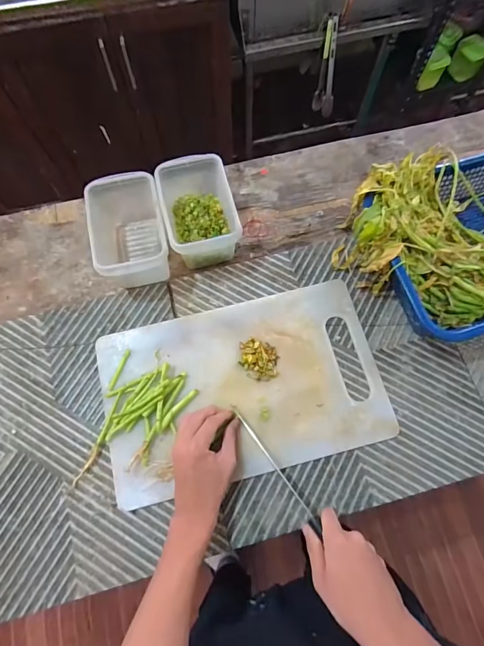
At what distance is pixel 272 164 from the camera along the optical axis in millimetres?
699

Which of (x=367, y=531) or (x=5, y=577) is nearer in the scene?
(x=5, y=577)

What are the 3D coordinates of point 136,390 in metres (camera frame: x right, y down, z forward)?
(-0.151, 0.097, 0.553)

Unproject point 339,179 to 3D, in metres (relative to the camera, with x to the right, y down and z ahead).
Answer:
(0.174, -0.255, 0.687)

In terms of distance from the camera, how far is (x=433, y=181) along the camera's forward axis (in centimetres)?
57.1

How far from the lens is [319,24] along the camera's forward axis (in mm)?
1112

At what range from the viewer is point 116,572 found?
48.9cm

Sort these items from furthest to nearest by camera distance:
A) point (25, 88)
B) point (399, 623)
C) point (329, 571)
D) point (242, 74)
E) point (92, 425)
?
1. point (242, 74)
2. point (25, 88)
3. point (92, 425)
4. point (329, 571)
5. point (399, 623)

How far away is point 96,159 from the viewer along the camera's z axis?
1.426 metres

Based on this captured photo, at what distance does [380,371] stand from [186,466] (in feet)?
1.006

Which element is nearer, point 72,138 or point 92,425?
point 92,425

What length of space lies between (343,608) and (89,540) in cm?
32.5

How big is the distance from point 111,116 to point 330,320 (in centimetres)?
113.5

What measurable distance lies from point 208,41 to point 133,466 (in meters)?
1.177

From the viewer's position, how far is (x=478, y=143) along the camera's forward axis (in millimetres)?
697

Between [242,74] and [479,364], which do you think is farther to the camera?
[242,74]

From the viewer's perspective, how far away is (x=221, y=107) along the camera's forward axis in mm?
1293

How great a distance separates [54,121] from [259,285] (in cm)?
113.6

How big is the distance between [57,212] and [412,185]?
0.583 metres

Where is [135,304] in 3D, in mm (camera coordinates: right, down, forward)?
(-170, -29, 612)

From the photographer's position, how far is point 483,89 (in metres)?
1.734

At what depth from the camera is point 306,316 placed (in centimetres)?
59.3

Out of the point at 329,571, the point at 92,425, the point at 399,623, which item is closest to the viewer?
the point at 399,623
